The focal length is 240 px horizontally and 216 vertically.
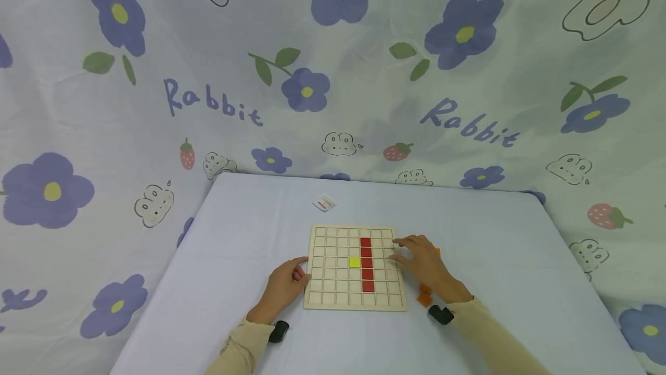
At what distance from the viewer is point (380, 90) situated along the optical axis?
1.653ft

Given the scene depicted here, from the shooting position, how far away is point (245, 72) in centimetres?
50.2

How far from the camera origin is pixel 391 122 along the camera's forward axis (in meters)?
0.569

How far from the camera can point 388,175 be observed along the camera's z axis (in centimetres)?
73.3

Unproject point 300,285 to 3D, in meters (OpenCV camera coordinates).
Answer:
(-0.080, 0.227, 0.502)

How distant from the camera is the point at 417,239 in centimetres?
53.3

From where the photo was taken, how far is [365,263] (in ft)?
1.885

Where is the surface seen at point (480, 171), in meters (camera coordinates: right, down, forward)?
(0.411, -0.050, 0.698)

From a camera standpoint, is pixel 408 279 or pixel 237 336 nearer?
pixel 237 336

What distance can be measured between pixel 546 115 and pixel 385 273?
0.527 meters

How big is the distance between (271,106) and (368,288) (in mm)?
507

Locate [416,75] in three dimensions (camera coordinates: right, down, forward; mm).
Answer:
(152, -242, 471)

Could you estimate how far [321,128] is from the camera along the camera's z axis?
600mm

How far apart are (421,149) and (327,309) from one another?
1.576 ft

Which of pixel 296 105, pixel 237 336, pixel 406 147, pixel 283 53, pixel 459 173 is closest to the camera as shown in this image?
pixel 237 336

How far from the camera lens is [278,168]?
73.7 centimetres

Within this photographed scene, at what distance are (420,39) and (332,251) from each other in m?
0.516

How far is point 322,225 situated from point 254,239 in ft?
0.577

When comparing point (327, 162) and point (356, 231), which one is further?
point (327, 162)

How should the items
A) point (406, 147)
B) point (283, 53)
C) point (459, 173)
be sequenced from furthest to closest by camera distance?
1. point (459, 173)
2. point (406, 147)
3. point (283, 53)

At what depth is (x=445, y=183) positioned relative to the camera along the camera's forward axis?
0.751 meters

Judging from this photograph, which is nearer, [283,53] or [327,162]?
[283,53]

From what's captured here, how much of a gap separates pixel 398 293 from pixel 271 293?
10.74 inches
